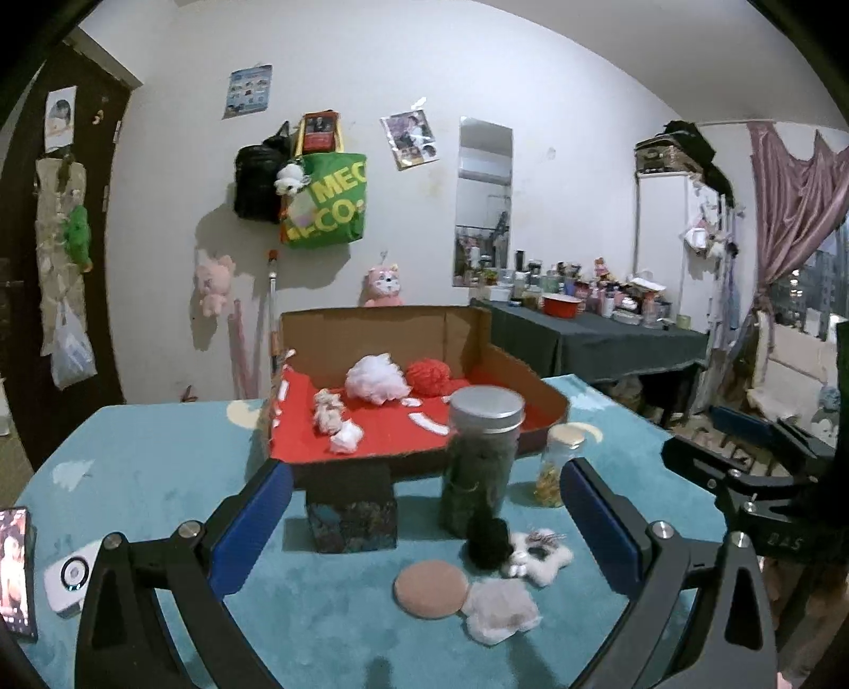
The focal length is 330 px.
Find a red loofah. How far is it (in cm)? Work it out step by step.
Pixel: (429, 375)
Opposite edges: (423, 358), (435, 396)
Size in the image = sqrt((435 - 423)**2 + (396 - 358)**2) = 40 px
True size ~ 6.6 cm
Depth = focal length * true size / size in the image = 330 * 6.6 / 40 = 54.5 cm
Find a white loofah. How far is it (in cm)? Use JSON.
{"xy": [377, 379], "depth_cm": 47.4}
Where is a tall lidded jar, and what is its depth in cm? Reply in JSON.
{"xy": [486, 467], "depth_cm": 23.3}
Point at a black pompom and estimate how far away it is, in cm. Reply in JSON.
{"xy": [488, 541], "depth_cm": 22.3}
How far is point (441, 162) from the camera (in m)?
1.29
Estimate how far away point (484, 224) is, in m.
1.45
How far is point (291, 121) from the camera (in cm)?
102.9
